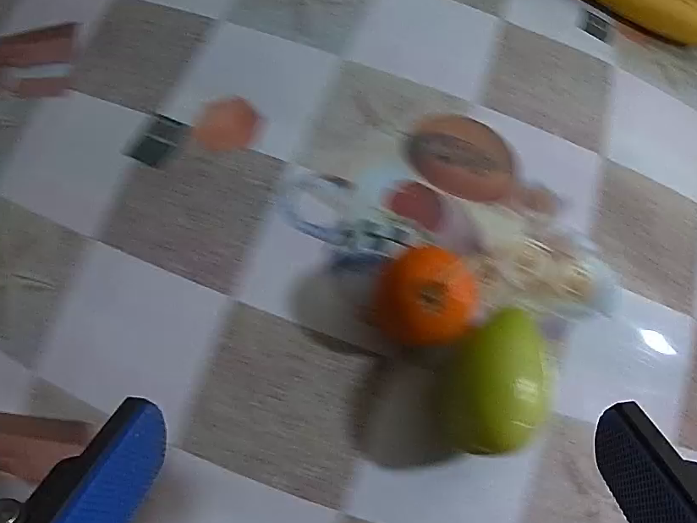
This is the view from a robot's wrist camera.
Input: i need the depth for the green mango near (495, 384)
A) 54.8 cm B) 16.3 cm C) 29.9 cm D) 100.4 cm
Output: B)
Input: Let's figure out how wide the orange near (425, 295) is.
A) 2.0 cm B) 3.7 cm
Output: B)
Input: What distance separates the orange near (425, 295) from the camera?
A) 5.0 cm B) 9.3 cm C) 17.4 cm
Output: C)
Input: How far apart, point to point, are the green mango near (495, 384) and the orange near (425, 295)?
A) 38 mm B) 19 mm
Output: A)
